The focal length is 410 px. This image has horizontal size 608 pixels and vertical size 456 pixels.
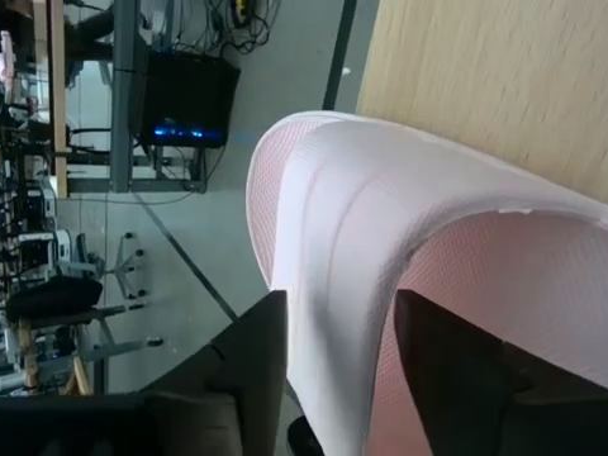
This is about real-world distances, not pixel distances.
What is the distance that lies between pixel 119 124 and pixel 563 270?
7.853ft

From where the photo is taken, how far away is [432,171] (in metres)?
0.103

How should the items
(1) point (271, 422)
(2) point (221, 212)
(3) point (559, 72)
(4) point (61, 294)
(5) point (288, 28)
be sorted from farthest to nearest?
(4) point (61, 294)
(2) point (221, 212)
(5) point (288, 28)
(3) point (559, 72)
(1) point (271, 422)

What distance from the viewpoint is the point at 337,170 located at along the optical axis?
0.385 ft

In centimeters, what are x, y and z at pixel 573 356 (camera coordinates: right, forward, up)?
(7.1, 10.7, -3.4)

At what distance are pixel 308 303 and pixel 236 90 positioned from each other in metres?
2.280

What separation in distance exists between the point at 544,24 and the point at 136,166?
2.705 meters

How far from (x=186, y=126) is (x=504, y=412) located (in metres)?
2.314

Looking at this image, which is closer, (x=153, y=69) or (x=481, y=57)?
(x=481, y=57)

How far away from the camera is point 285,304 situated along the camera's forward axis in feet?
0.322

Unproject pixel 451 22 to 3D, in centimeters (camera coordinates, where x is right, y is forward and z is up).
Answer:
(4.7, 13.2, 6.6)

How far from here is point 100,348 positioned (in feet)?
10.244

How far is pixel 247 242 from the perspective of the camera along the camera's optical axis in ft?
7.366

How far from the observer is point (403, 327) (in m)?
0.096

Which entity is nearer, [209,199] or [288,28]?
[288,28]

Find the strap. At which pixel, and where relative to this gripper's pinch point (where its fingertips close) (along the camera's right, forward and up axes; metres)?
[335,253], offset (-0.001, 0.000, 0.013)

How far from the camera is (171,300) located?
3.140m

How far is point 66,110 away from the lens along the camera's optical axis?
201.4 centimetres
